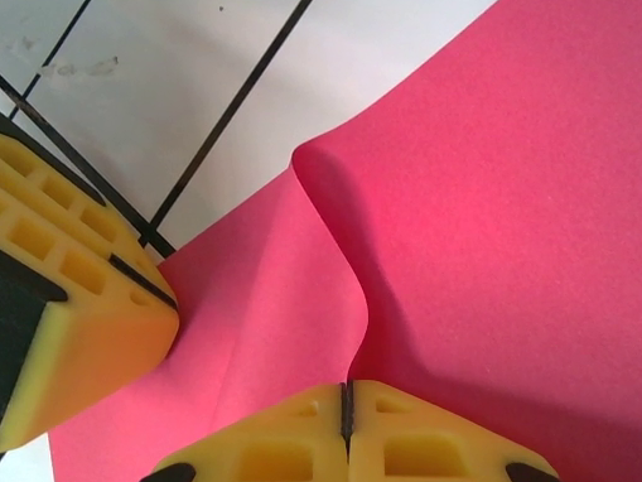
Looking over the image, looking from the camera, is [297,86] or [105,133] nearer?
[297,86]

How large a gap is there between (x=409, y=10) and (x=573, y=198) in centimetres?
6.2

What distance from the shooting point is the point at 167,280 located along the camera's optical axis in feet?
0.439

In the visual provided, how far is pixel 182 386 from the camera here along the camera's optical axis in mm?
123

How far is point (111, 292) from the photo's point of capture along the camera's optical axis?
4.20 inches

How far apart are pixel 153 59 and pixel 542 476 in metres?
0.158

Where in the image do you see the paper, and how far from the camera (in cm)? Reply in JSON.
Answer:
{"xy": [540, 173], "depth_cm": 9.4}

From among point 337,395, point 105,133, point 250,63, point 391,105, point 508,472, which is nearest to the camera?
point 508,472

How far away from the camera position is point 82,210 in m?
0.123

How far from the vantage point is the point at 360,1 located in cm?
12.8

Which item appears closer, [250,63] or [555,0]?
[555,0]

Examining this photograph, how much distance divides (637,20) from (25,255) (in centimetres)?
12.3

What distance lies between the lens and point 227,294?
0.404ft

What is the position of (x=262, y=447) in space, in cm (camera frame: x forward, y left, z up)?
(7.2, 0.8, -2.9)

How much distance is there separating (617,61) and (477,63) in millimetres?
27

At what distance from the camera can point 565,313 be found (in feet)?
0.281

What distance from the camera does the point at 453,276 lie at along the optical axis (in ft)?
0.318

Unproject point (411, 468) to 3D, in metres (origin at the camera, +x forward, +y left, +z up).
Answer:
(0.073, -0.013, -0.033)
